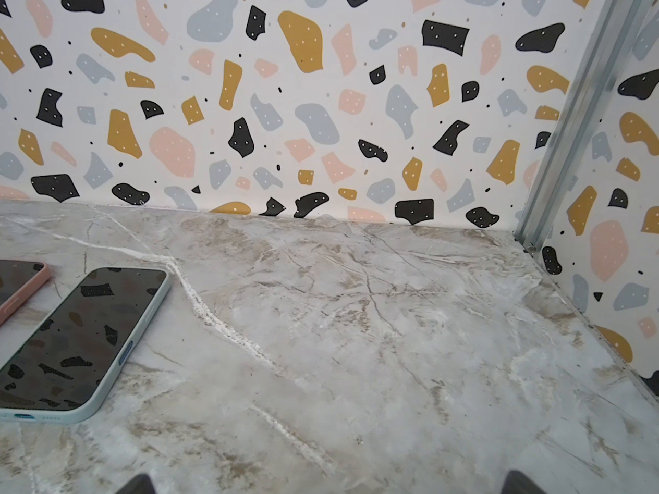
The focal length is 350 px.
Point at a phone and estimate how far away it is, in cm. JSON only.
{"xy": [56, 379], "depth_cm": 23.2}
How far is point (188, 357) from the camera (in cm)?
26.8
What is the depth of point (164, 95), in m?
0.425
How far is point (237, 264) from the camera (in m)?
0.368
